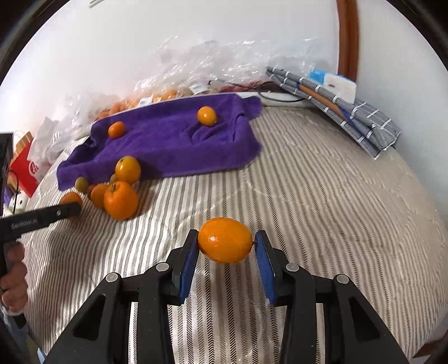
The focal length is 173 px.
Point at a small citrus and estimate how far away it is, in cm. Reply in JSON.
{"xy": [224, 240], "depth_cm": 10.0}
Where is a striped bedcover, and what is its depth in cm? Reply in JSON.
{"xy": [322, 195], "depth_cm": 17.0}
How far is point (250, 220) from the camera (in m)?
0.16
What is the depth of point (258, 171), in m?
0.20
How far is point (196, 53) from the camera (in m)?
0.38
